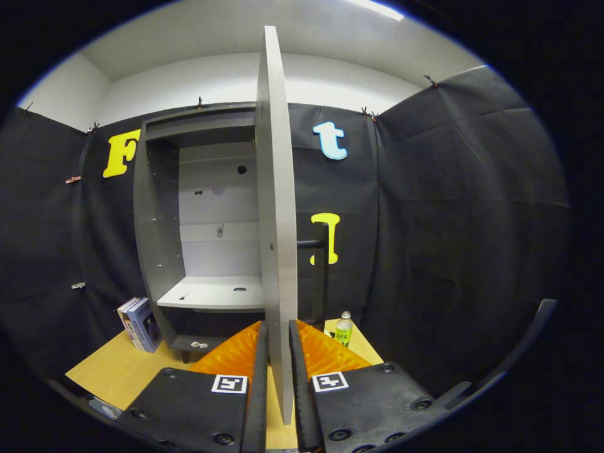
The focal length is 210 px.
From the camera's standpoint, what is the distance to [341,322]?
0.650m

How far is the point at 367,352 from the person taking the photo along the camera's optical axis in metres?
0.601

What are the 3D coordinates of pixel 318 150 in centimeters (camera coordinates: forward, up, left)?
(104.7, 47.3, -9.6)

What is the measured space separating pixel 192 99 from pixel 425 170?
4.304 feet

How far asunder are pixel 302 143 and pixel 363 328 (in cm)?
138.4

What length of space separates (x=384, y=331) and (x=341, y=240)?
725 mm

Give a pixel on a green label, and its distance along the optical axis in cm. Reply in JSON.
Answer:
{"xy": [344, 334], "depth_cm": 63.4}

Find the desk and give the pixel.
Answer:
[120,371]

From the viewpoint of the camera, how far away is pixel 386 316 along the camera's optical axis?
3.504 ft

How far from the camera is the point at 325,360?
0.260 feet

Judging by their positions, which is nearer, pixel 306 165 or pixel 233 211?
pixel 233 211

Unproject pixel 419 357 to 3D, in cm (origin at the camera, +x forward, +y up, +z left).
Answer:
(73.5, -76.4, -65.7)

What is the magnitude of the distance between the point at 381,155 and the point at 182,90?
4.275 feet

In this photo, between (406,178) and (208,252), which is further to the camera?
(406,178)

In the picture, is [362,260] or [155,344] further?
[362,260]

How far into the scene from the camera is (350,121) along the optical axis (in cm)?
109.8

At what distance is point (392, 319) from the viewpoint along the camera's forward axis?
3.343 ft

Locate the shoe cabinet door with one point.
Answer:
[275, 208]

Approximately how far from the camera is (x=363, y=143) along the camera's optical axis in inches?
44.13

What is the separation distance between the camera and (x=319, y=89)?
1.062m
